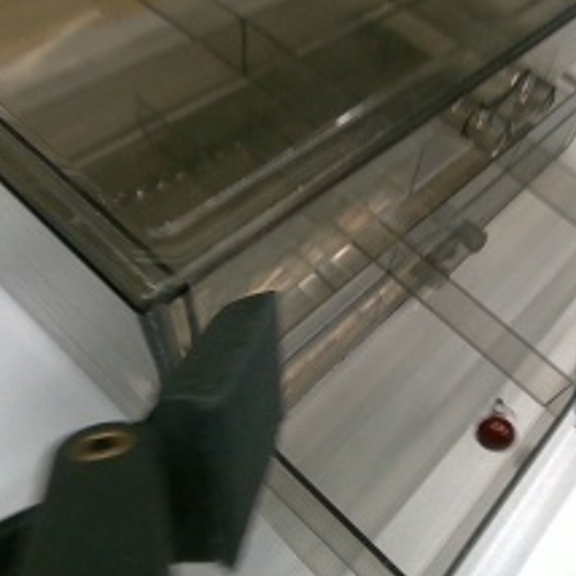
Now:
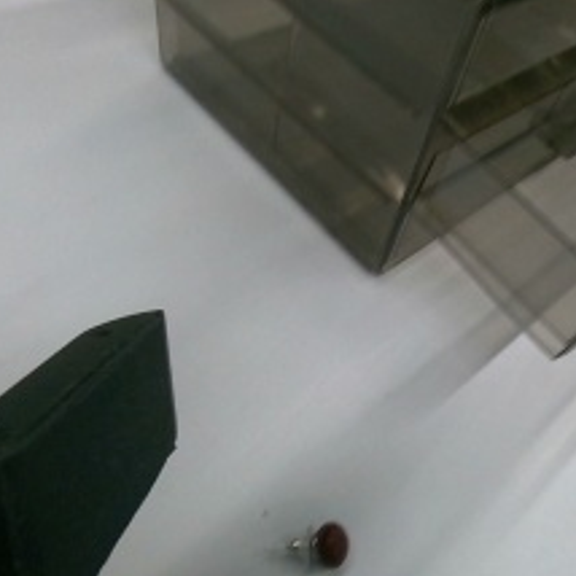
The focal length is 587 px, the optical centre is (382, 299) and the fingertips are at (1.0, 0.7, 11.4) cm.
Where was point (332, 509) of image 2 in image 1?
out of view
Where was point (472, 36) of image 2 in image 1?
[160, 327]
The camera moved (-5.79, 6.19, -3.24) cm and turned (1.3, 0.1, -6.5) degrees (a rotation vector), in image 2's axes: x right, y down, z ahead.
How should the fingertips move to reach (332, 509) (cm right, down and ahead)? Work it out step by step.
Match in image 1: out of view, so can't triangulate
Depth by eye ≈ 16.4 cm
Right of the camera = (x − centre x) × depth ÷ focal length = (332 − 382) × 16.4 ÷ 587 = -1.4 cm
Down from the camera = (y − centre y) × depth ÷ focal length = (509 − 299) × 16.4 ÷ 587 = 5.9 cm
From the fingertips = (right, down, depth) − fingertips = (-1.4, 5.9, 16.4) − (1.0, 0.7, 11.4) = (-2.4, 5.2, 5.0) cm
Between the fingers? no
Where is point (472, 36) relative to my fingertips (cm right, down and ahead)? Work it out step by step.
Match in image 1: (160, 327)
Lens distortion: small
With the camera's turn undone = (160, 327) rotated by (-1.3, -0.1, 6.5) degrees = (156, 315)
Parallax in x = 156 − 472 = -316 px
Pixels from centre = 156 − 382 = -226 px
Depth = (focal length × move right − pixels from centre × move ahead) ÷ parallax = (587 × (-5.79) − (-226) × (-3.24)) ÷ (-316) = (-3398.73 − 732.24) ÷ (-316) = -4130.97 ÷ (-316) = 13.1 cm
Right of the camera = (x − centre x) × depth ÷ focal length = (472 − 382) × 13.1 ÷ 587 = 2.0 cm
Down from the camera = (y − centre y) × depth ÷ focal length = (36 − 299) × 13.1 ÷ 587 = -5.9 cm
From the fingertips = (right, down, depth) − fingertips = (2.0, -5.9, 13.1) − (1.0, 0.7, 11.4) = (1.0, -6.6, 1.7) cm
Between the fingers? no
